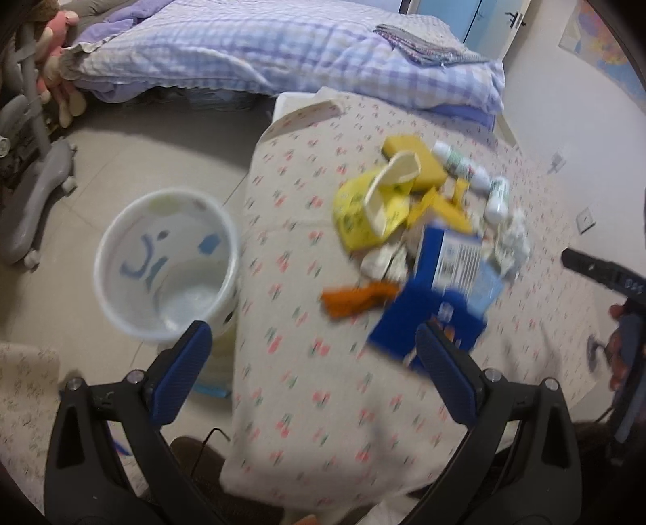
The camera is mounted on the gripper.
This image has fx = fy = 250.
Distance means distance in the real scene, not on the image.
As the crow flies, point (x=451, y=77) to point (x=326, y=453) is 0.582 m.
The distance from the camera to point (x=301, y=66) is 0.429 m.
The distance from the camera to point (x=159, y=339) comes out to 0.198 m.
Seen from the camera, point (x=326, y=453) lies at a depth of 0.162 m.
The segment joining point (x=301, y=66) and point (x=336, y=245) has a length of 0.440 m.
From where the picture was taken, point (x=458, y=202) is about 0.266 m away.
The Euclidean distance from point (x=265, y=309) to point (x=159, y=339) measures 0.113 m.
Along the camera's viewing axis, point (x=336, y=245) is 0.253 m out.
